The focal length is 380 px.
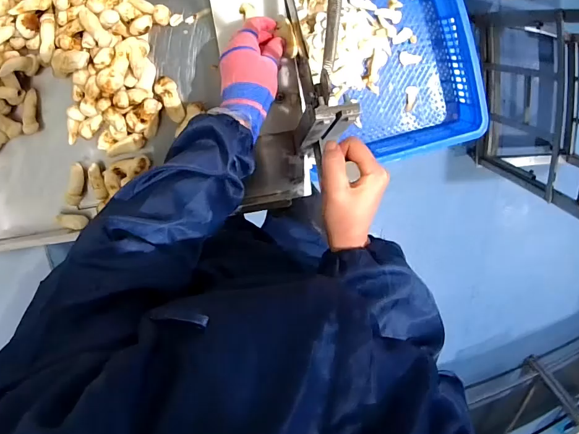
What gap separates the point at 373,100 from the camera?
2.464 ft

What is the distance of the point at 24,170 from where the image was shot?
475 mm

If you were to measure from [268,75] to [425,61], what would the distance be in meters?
0.498

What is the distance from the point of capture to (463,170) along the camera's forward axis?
152.5cm

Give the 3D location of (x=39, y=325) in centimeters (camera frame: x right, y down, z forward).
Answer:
(-15.8, 7.4, 20.1)

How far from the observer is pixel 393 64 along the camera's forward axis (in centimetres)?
72.9

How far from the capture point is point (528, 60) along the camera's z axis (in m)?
1.339

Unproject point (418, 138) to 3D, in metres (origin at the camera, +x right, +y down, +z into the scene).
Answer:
(0.275, -0.159, 0.758)

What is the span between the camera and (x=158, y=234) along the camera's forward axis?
0.325 meters

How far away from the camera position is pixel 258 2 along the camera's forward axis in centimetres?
43.3

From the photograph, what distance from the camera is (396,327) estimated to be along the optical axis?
38.0cm

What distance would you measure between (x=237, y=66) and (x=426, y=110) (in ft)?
1.710

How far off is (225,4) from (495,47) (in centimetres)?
122.8

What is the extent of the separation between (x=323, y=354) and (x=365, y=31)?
64.6cm

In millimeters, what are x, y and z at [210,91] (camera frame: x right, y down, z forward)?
(-103, -168, 484)

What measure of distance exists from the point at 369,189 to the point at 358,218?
0.099ft

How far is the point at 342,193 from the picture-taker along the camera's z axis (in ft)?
1.119

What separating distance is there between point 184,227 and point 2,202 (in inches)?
15.04
